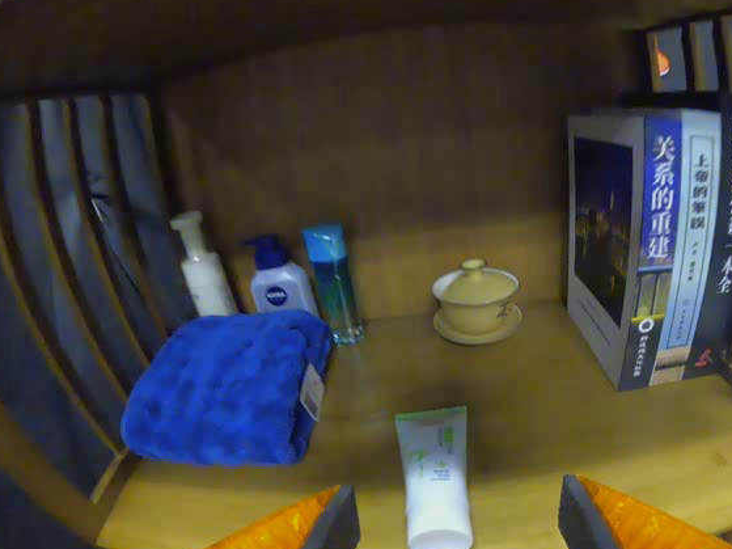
[request] Tell me the distance from the camera to pixel <718, 329>.
[reply] 26.3 cm
[request] Looking at this photo, what's the depth of pixel <159, 59>?
[reply] 32.8 cm
[request] Estimate how far from the lens pixel <533, 252> is.
[reply] 47.3 cm
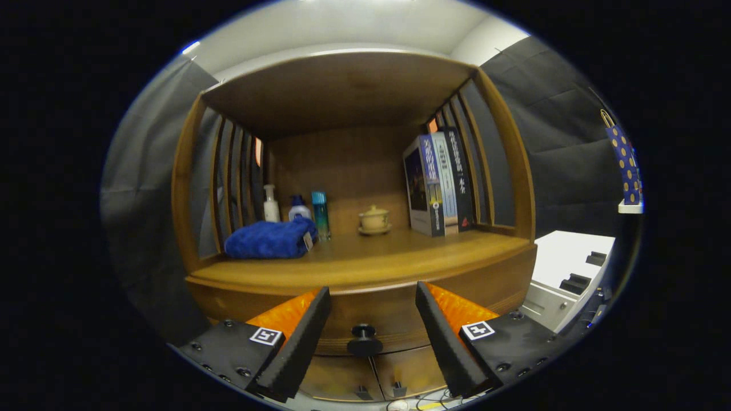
[request] Tell me the distance from the camera to pixel <424, 116>.
[reply] 50.6 cm
[request] Looking at this photo, what's the depth of pixel <477, 165>?
[reply] 35.1 cm
[request] Estimate how far from the lens pixel <436, 108> is.
[reply] 44.3 cm
